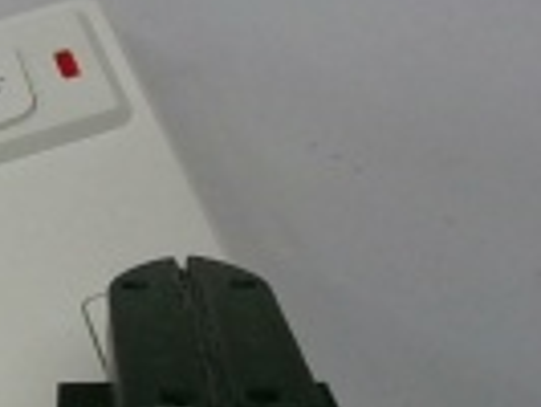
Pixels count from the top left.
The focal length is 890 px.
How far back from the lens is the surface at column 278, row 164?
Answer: 6.6 in
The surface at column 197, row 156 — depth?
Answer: 6.6 in
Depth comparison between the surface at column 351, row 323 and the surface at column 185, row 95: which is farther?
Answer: The surface at column 185, row 95
